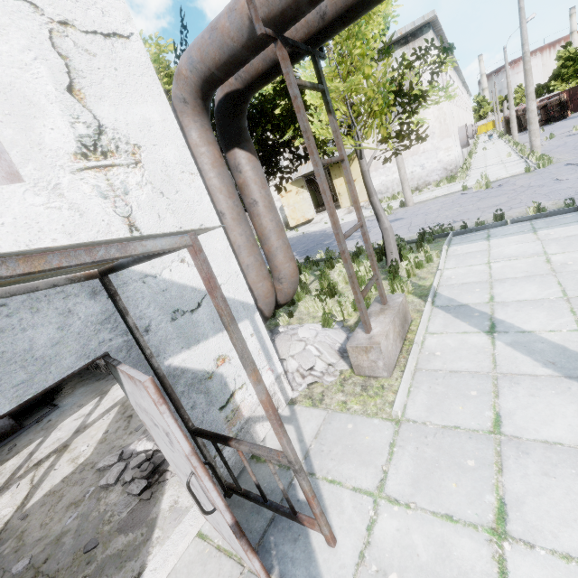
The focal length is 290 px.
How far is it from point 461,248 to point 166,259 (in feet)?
26.5

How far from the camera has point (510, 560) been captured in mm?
2168

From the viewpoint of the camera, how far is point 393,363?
180 inches

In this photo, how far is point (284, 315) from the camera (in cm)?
769

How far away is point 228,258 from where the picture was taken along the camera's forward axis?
13.4 feet

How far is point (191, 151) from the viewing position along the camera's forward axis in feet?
15.0

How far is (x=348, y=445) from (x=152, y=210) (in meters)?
3.64

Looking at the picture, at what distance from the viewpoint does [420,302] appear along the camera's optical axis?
627 cm

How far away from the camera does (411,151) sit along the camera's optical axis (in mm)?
21797

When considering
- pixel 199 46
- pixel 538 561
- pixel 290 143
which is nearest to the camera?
pixel 538 561

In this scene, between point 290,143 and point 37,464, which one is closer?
point 37,464

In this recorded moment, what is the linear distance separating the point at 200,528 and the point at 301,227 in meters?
26.6

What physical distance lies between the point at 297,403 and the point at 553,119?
1957 inches

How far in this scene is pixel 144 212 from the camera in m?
3.19

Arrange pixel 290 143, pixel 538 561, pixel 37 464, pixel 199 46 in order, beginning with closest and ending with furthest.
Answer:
pixel 538 561, pixel 199 46, pixel 37 464, pixel 290 143

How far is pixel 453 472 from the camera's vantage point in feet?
9.42

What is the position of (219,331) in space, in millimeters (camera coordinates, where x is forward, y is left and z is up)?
(3812, 911, -566)

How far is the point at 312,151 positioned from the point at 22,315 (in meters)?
3.53

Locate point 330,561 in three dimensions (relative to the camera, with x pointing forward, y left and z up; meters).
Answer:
(2.56, -0.37, -2.41)

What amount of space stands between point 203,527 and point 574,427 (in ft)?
13.2

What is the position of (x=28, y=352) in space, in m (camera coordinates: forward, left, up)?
(2.30, 2.07, -0.51)

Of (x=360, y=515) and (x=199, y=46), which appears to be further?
(x=199, y=46)

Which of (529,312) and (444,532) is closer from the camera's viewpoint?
(444,532)
